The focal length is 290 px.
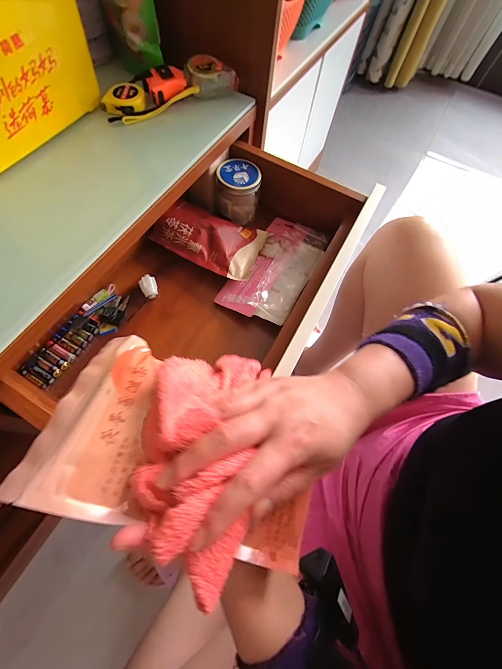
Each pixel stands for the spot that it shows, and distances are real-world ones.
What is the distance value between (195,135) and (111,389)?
543mm

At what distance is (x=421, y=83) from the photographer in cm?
121.5

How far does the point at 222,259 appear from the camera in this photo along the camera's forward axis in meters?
0.50

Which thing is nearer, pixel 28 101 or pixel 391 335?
pixel 391 335

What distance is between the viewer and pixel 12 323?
66.3 cm

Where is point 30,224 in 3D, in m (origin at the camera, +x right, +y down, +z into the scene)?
(-0.488, -0.244, 0.610)

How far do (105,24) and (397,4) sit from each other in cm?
103.9

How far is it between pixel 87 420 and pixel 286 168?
1.626ft

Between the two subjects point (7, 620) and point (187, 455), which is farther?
point (7, 620)

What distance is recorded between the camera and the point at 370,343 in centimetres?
29.7

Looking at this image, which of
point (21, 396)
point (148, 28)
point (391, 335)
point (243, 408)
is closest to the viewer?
point (243, 408)

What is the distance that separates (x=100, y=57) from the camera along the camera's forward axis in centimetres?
47.5

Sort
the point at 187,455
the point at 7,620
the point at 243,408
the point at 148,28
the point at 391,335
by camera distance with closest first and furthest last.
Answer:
the point at 187,455 → the point at 243,408 → the point at 391,335 → the point at 148,28 → the point at 7,620

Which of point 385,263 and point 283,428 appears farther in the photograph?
point 385,263

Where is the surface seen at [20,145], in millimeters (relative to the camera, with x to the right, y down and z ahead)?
(-311, -256, 364)

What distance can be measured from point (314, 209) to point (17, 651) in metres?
1.02

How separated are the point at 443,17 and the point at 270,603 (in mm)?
1387

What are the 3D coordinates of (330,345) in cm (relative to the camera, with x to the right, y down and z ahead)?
(16.9, 2.3, 62.8)

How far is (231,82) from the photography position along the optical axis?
17.79 inches

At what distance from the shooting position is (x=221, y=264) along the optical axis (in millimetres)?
503

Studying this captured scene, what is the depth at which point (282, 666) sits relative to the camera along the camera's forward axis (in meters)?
0.22

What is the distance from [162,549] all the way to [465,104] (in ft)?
5.78

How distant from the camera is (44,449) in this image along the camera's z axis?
0.640 feet
